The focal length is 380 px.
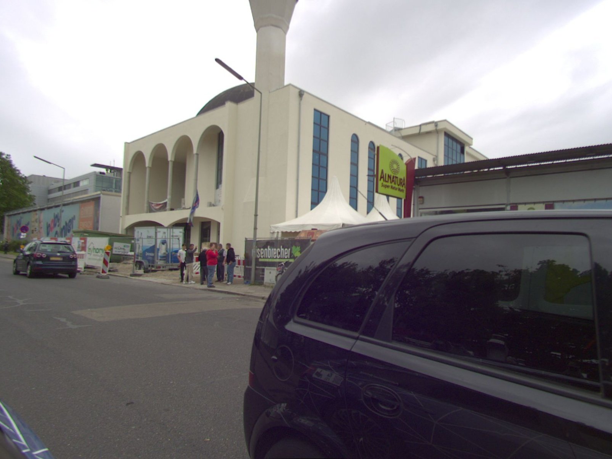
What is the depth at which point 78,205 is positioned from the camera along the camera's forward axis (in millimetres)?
48428

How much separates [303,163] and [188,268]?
11.1 meters

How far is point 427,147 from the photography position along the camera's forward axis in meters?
41.3

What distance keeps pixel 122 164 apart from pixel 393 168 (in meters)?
33.5

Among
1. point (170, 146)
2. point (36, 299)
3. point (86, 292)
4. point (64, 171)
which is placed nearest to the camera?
point (36, 299)

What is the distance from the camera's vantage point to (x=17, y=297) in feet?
33.3

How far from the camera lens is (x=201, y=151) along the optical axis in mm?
33095

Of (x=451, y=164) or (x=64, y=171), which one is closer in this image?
(x=451, y=164)

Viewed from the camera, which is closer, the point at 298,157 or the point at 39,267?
the point at 39,267

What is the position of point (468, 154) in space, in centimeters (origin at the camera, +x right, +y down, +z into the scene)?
(2122, -956, 4952)

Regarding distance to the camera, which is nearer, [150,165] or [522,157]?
[522,157]

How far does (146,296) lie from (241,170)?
16.9 metres

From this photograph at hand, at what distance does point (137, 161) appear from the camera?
1574 inches

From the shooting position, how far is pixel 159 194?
41.6 metres

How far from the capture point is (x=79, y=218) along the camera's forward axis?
1893 inches

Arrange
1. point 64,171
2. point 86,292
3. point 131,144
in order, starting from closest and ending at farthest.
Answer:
point 86,292, point 64,171, point 131,144

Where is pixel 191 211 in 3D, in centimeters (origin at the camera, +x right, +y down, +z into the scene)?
(-903, -139, 3009)

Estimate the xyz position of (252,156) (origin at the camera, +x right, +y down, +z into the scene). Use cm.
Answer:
(-361, -485, 2598)

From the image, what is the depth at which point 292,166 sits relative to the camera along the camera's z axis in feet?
79.5

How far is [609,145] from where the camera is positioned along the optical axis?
12.0m

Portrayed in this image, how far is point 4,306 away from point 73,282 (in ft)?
21.2

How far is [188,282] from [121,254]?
19.6m

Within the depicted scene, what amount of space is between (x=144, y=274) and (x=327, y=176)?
13.4 meters
